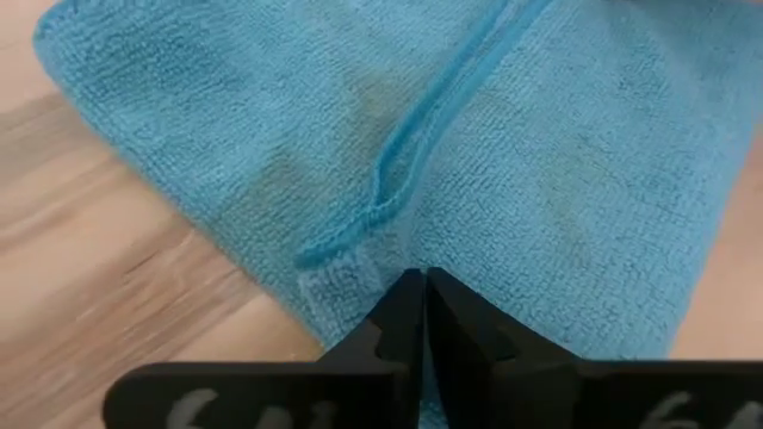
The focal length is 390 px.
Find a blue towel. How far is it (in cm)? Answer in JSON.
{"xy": [498, 141], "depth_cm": 12.5}
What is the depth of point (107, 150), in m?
0.11
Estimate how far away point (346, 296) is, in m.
0.10
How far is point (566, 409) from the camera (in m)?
0.04
